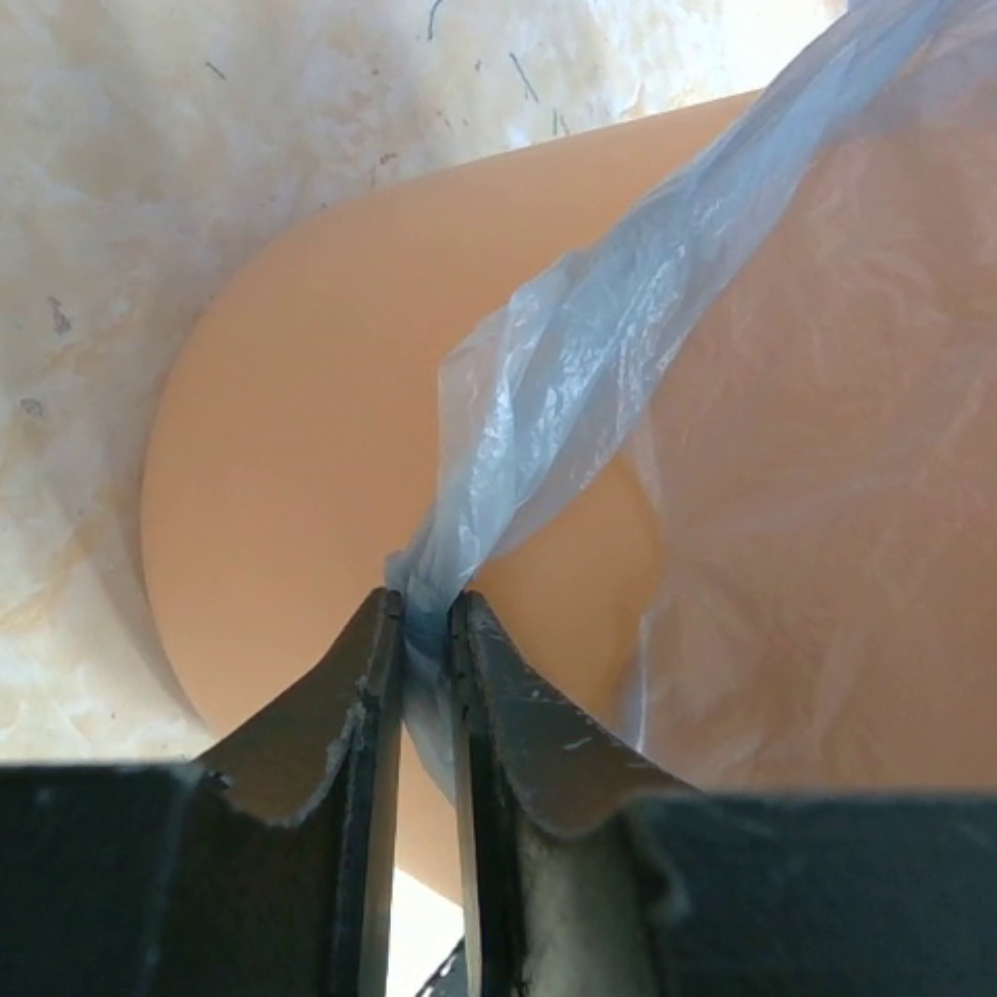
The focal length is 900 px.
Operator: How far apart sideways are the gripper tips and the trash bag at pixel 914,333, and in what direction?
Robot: 7.2 cm right
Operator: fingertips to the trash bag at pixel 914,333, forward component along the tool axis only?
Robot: 2.2 cm
